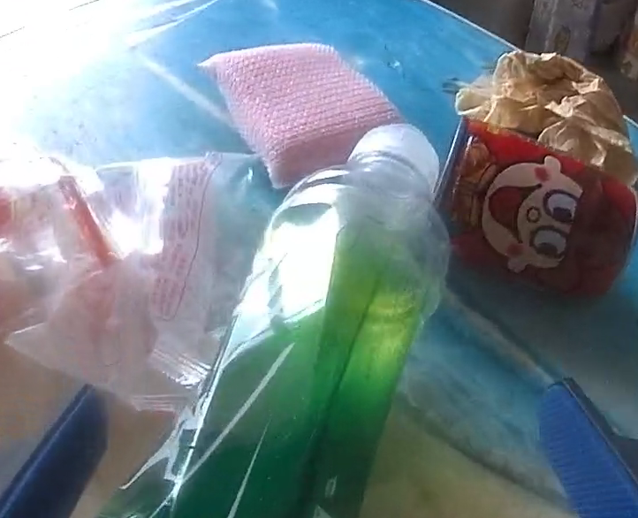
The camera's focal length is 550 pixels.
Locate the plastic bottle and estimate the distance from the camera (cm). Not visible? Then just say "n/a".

(296, 384), 14 cm

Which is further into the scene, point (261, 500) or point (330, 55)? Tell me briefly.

That's point (330, 55).

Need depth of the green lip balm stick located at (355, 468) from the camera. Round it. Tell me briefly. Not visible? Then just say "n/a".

n/a

